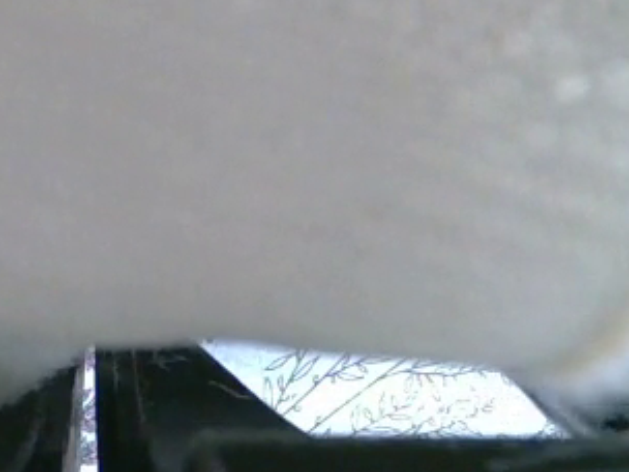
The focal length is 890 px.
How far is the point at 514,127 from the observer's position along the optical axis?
3.49 inches

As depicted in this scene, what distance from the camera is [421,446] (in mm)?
36

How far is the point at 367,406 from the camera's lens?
234 millimetres

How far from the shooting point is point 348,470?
3.4cm

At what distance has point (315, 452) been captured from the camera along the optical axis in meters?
0.04

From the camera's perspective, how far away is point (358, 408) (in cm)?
23.2

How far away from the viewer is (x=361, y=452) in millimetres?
35

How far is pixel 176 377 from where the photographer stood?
0.09 m

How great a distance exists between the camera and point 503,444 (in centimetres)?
3.7
